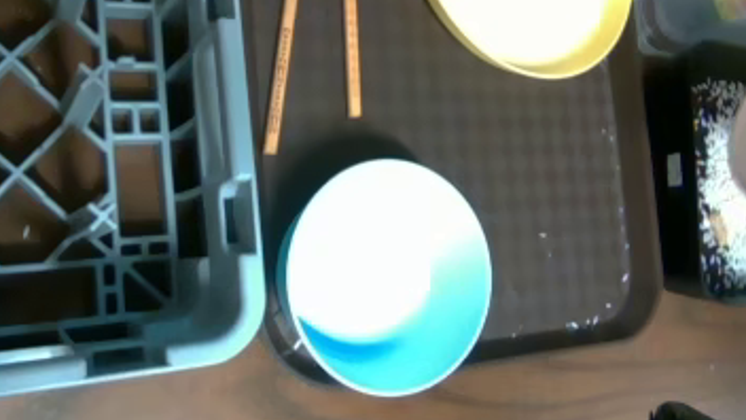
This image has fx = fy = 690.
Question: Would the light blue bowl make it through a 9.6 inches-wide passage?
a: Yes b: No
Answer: a: Yes

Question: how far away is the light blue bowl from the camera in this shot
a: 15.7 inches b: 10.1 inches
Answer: a: 15.7 inches

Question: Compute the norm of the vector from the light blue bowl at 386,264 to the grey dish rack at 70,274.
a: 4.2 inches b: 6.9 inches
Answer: b: 6.9 inches

